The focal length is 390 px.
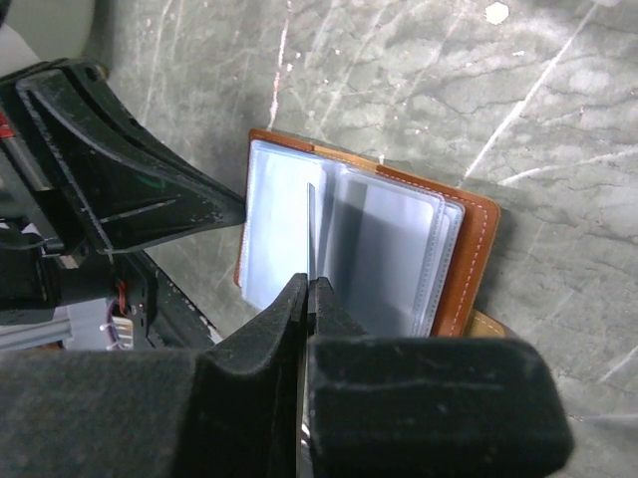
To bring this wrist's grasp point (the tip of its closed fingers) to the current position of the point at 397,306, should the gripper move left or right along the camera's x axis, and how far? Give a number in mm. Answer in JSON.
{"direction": "right", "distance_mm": 32}

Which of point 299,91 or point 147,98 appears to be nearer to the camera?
point 299,91

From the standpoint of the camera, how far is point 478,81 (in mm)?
141

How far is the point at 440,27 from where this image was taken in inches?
5.85

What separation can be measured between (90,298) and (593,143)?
45.0cm

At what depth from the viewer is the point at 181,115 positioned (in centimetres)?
30.7

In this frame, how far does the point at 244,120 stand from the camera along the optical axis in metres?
0.25

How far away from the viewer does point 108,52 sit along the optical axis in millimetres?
412

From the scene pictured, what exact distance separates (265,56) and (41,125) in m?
0.12

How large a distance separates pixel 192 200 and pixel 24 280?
0.24 meters

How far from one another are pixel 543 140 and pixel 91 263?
421mm

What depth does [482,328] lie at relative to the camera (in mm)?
146

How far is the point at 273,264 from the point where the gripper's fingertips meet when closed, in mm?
68

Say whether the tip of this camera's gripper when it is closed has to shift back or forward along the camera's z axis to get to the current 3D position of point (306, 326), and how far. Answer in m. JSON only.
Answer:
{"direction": "back", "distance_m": 0.048}

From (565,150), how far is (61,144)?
220 mm

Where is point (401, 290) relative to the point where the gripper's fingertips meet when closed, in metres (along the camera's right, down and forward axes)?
(0.033, 0.005, 0.008)

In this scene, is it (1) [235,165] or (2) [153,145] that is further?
(1) [235,165]

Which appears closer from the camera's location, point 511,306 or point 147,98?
point 511,306

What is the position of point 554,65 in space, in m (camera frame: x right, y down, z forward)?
(0.073, -0.054, 0.123)

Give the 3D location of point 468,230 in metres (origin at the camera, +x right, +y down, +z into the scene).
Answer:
(0.050, -0.002, 0.139)

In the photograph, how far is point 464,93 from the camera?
0.476 feet

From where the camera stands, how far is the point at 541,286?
0.435 feet

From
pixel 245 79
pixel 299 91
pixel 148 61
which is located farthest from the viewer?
pixel 148 61

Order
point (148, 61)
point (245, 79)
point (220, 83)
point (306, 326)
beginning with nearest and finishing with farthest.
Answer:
point (306, 326) < point (245, 79) < point (220, 83) < point (148, 61)

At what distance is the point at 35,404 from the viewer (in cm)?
3.1

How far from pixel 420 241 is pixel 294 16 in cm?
14.1

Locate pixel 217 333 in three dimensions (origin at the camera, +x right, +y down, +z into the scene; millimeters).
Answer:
(-84, 75, 303)
